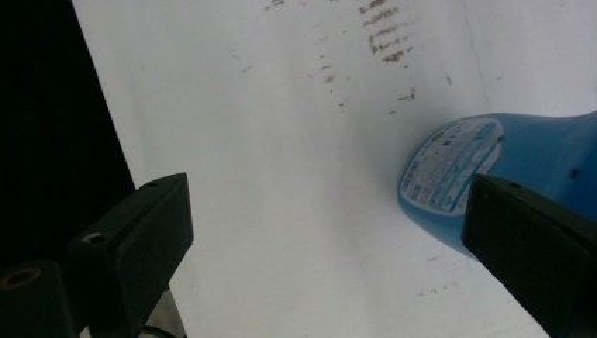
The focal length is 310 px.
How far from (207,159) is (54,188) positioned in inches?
7.78

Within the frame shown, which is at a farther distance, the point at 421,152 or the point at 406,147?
the point at 406,147

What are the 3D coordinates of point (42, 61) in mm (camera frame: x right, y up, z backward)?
(-292, 123, -347)

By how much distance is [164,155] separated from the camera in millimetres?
258

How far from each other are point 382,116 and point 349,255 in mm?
118

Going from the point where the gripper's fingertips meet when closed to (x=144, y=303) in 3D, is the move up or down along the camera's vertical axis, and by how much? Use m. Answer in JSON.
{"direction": "down", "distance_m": 0.024}

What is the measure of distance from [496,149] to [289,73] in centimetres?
15.9

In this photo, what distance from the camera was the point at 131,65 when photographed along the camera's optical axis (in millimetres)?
254

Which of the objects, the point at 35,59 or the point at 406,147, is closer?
the point at 406,147

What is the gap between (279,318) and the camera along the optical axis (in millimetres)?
264

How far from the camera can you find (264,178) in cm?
25.5

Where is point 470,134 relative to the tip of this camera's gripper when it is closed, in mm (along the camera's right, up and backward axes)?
(94, 27, -69)

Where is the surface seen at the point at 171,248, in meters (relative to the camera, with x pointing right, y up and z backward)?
(-0.035, -0.022, -0.084)

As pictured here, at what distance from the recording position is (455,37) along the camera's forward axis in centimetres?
23.9

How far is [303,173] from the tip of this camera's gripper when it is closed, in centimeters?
14.1

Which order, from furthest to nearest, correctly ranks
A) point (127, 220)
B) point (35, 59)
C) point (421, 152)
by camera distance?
point (35, 59) > point (421, 152) > point (127, 220)

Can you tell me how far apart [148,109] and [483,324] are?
335 millimetres

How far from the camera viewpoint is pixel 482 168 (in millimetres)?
151

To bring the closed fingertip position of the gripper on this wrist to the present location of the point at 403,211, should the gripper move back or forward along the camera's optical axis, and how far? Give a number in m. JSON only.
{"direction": "forward", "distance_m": 0.118}

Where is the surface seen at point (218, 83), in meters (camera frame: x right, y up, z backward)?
(-0.065, 0.070, -0.251)

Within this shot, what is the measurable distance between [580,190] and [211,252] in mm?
242

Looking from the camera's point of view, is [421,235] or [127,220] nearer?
[127,220]

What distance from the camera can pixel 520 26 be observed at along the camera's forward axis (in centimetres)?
23.6

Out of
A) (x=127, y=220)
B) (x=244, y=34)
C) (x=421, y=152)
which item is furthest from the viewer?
(x=244, y=34)

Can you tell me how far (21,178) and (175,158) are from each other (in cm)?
19.3

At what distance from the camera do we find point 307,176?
0.832 ft

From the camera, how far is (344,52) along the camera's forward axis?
244mm
